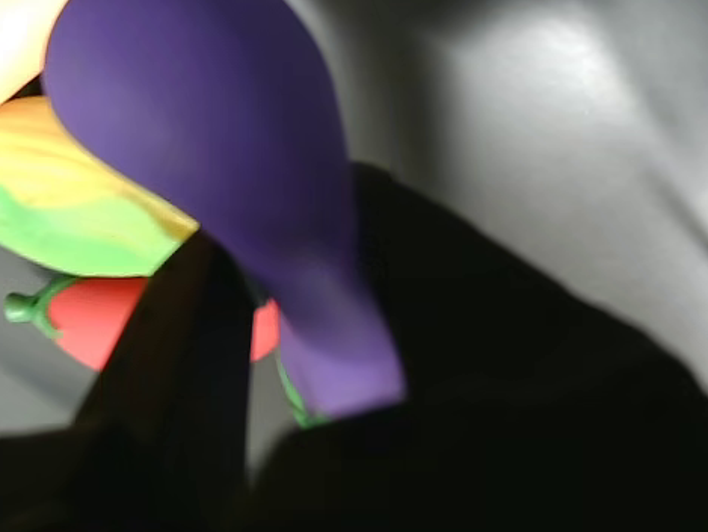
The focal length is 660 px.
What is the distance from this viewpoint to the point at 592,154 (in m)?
0.155

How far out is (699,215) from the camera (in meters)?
0.156

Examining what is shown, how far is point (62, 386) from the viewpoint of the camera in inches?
12.88

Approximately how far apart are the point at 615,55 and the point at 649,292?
76 mm

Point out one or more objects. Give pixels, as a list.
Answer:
- brinjal (209, 120)

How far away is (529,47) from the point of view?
0.141 m

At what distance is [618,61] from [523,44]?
2.3 centimetres

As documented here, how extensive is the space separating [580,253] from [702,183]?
0.042 meters

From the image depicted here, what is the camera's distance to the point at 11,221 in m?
0.167

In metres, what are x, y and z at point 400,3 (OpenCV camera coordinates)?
(0.011, -0.061, 0.143)

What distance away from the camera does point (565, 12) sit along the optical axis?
133 mm

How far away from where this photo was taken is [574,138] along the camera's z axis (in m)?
0.153

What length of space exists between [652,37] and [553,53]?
2.5 centimetres

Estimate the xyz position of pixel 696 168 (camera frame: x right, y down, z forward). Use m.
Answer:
(0.088, -0.025, 0.148)

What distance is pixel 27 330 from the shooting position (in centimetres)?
30.0
